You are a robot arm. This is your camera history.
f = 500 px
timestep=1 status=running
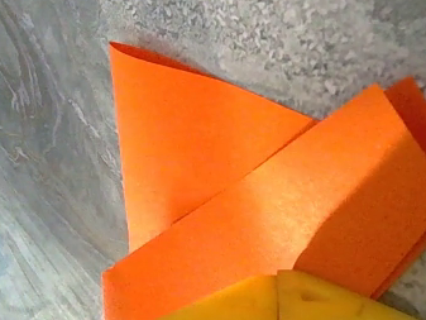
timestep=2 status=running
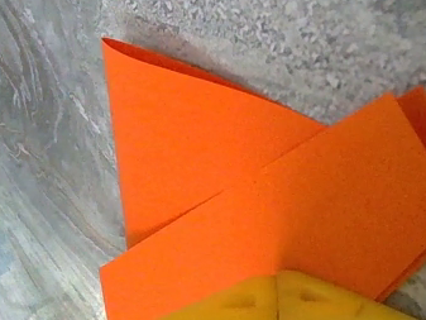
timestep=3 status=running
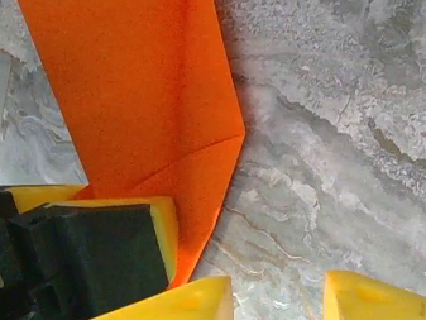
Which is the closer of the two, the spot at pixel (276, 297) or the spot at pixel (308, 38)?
the spot at pixel (308, 38)
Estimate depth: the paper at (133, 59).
22.1 centimetres
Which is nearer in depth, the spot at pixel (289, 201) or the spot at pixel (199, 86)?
the spot at pixel (289, 201)
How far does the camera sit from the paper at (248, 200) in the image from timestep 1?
9.2 centimetres
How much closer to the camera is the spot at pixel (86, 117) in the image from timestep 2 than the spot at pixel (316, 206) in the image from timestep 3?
4.2 centimetres
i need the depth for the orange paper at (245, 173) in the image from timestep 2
9.1 centimetres
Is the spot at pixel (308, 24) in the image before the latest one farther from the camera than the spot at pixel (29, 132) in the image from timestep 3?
no
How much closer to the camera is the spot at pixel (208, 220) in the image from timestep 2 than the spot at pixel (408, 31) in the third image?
4.6 centimetres
